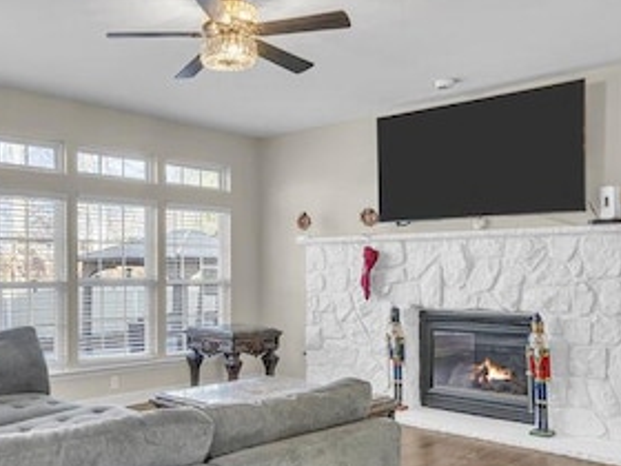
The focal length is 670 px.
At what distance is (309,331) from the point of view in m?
6.62

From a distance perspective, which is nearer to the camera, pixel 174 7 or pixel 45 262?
pixel 174 7

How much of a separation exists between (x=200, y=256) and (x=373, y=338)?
1.90m

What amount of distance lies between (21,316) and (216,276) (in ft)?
7.51

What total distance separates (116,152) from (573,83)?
3.64 meters

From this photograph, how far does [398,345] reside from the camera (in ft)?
19.4

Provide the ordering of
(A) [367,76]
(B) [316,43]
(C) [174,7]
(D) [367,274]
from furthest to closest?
1. (D) [367,274]
2. (A) [367,76]
3. (B) [316,43]
4. (C) [174,7]

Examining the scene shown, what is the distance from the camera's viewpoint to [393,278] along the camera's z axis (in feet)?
20.1

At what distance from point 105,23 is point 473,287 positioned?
11.5 ft

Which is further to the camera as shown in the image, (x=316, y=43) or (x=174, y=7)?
(x=316, y=43)

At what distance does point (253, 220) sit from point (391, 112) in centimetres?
192

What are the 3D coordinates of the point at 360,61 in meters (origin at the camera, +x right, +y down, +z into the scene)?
(0.30, -1.17, 4.83)

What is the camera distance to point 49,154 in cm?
539

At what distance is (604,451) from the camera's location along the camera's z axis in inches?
192

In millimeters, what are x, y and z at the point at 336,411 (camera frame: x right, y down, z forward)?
(72, 597, 2276)

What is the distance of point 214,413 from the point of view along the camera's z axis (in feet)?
6.25

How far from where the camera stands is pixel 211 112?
20.0 ft

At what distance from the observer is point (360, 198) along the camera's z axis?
21.5 feet

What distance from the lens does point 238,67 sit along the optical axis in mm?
3309

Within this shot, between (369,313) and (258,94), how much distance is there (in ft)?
7.19

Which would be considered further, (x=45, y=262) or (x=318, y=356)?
(x=318, y=356)

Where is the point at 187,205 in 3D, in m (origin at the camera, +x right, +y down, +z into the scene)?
(-1.23, -0.27, 6.54)

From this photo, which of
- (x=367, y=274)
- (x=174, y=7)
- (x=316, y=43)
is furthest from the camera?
(x=367, y=274)
